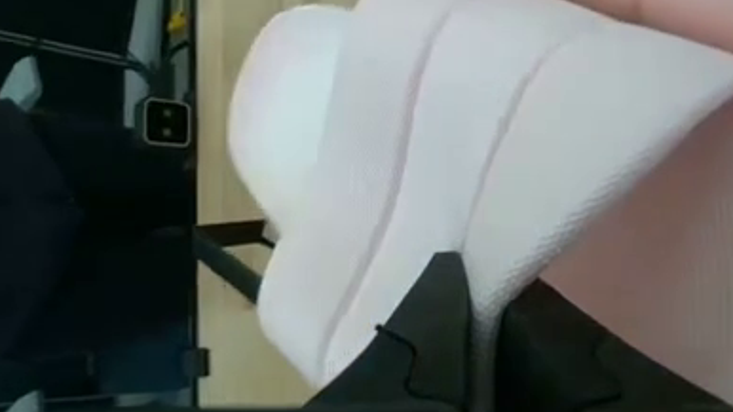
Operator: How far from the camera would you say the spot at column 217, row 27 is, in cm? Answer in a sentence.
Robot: The distance from the camera to the spot at column 217, row 27 is 57.3 centimeters.
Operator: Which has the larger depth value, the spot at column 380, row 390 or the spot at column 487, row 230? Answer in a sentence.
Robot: As for the spot at column 380, row 390 and the spot at column 487, row 230, the farther away is the spot at column 487, row 230.
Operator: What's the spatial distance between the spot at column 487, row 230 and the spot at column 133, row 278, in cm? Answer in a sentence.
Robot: The Euclidean distance from the spot at column 487, row 230 to the spot at column 133, row 278 measures 81.8 centimeters.
